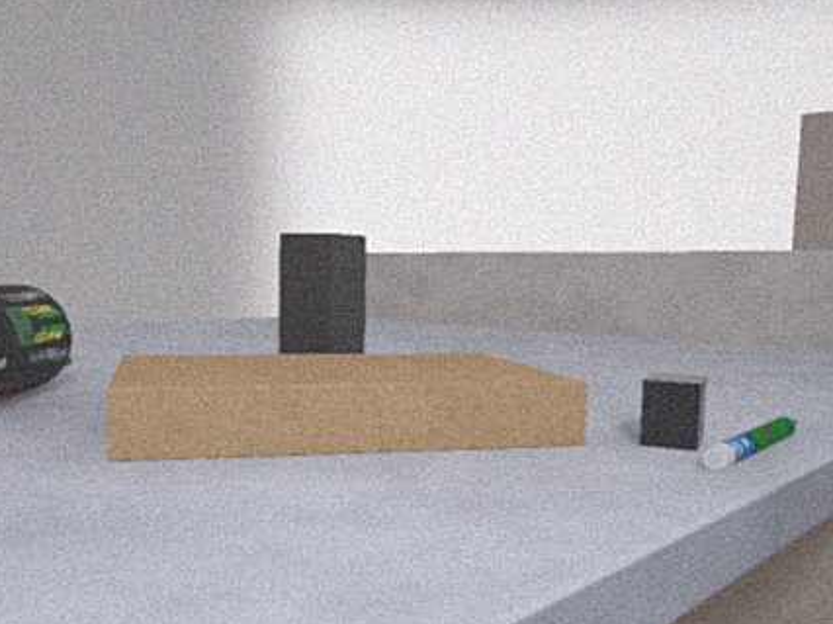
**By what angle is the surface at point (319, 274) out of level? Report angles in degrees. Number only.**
90

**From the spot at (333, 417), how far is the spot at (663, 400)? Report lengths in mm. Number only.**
151

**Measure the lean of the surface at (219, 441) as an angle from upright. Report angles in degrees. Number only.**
0

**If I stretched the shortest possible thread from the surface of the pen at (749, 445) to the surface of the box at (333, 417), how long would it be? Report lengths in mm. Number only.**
56

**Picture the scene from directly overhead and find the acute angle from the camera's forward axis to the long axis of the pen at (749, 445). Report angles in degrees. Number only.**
37

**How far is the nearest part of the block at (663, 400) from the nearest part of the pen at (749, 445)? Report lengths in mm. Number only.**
14

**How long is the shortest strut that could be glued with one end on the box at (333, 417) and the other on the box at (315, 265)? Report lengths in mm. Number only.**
5

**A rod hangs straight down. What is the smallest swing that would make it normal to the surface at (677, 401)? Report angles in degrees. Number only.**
90

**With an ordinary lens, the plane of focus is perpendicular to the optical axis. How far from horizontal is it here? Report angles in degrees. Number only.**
87

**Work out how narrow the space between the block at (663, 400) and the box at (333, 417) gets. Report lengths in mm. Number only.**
26

